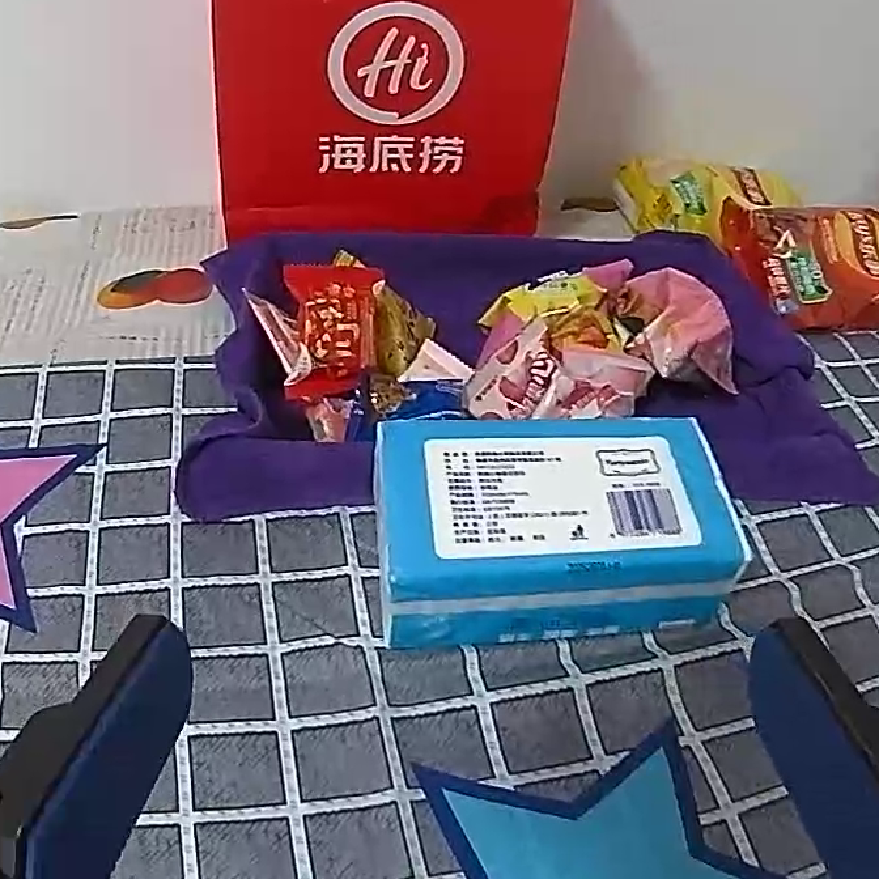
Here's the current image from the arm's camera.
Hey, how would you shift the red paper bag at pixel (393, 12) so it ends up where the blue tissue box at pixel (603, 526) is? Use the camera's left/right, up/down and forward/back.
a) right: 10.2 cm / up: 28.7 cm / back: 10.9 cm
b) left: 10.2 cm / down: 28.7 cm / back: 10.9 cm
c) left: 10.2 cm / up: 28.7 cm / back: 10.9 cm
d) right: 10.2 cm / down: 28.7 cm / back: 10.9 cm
d)
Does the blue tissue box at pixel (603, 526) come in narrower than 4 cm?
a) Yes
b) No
b)
